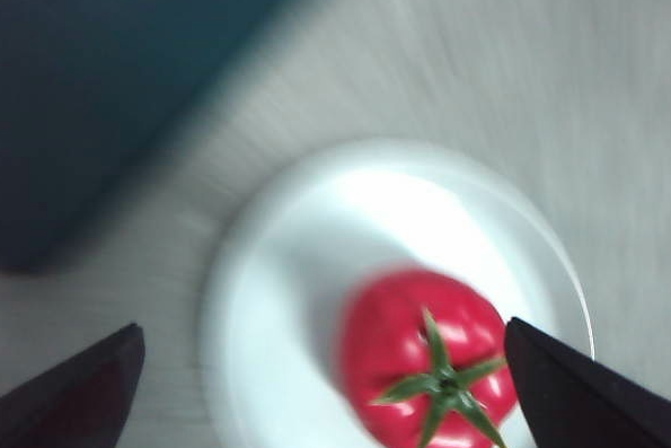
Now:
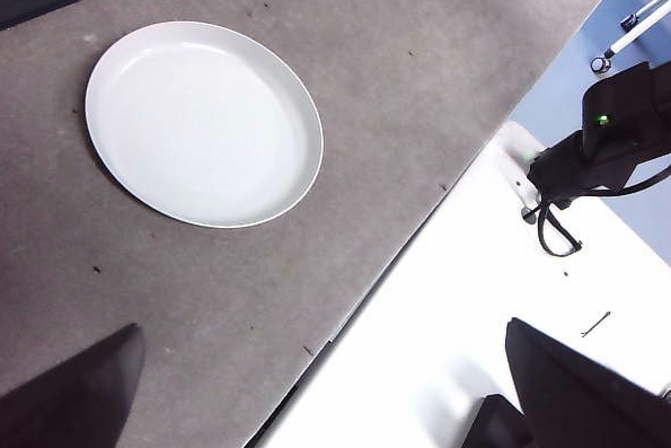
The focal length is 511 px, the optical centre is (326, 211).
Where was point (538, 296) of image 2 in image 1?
out of view
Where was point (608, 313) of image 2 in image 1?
out of view
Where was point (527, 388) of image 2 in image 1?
on the gripper
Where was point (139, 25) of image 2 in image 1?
[269, 176]
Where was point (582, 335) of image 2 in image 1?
out of view
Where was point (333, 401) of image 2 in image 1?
out of view
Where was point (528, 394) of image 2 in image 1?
on the gripper
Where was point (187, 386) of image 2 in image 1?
out of view
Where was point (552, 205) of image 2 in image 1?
out of view
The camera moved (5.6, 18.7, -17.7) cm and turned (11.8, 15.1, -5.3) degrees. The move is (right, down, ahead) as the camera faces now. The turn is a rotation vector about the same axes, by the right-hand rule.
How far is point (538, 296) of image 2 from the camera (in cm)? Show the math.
Match in image 1: out of view, so can't triangulate
Depth: about 50.9 cm
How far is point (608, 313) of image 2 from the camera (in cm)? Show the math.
Match in image 1: out of view, so can't triangulate
Depth: about 54.0 cm
